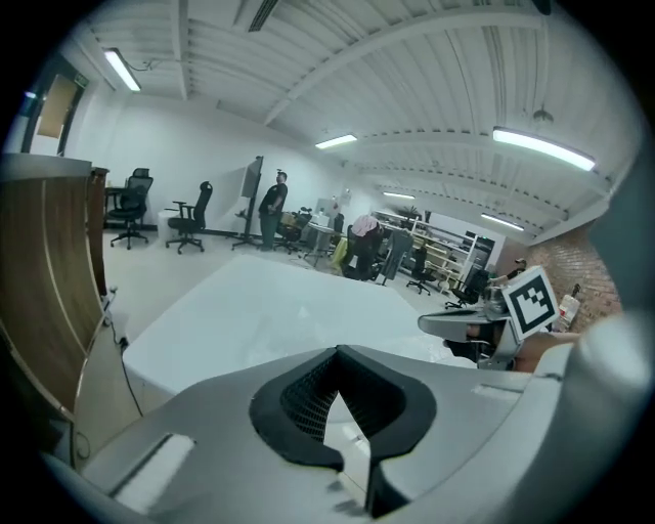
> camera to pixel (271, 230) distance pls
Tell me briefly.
I'd estimate 9.6 feet.
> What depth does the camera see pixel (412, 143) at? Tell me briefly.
The depth is 6.5 feet.
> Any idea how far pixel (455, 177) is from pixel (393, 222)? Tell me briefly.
Close to 7.2 feet.
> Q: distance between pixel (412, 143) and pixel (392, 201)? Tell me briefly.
Close to 8.7 feet.
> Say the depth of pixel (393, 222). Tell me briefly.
Estimated at 14.8 feet.
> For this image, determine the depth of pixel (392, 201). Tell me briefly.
15.0 feet.
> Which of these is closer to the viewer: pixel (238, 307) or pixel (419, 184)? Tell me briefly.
The nearer one is pixel (238, 307).
